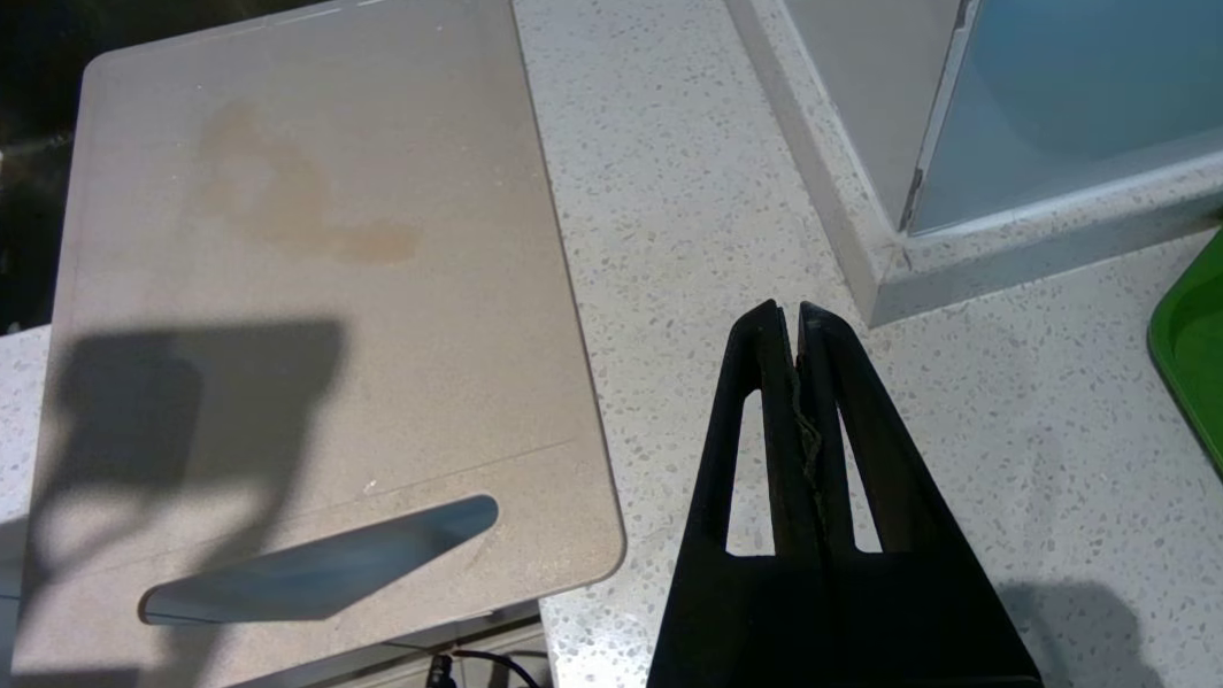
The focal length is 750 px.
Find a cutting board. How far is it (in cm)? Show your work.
Pixel: (318, 279)
Edge pixels: (43, 401), (571, 288)
Size in the image = sqrt((571 - 43)^2 + (401 - 288)^2) = 540 px
Real size ≈ 27.3 cm
Distance from the camera = focal length * real size / size in the image = 750 * 27.3 / 540 = 37.9 cm
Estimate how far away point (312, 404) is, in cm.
36.8
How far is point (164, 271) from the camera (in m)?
0.40
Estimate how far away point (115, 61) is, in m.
0.47
